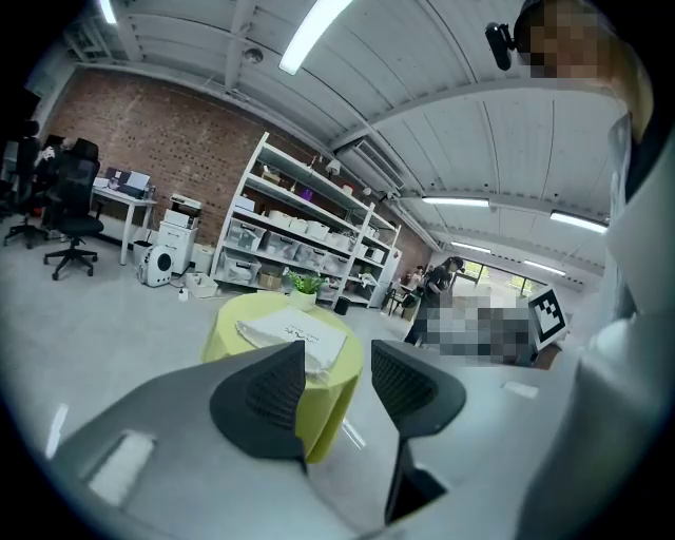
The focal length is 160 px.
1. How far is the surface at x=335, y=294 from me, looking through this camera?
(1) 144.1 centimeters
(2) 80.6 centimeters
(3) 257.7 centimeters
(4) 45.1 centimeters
3
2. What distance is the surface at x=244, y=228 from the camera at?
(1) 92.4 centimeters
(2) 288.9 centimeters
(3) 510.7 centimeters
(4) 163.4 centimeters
4
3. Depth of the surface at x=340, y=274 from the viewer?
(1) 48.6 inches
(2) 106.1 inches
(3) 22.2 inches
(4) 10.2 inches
2
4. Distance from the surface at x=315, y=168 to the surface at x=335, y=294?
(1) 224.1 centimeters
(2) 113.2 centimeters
1
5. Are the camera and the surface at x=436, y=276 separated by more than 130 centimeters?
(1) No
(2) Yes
2
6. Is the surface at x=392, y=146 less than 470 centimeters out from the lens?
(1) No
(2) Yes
2
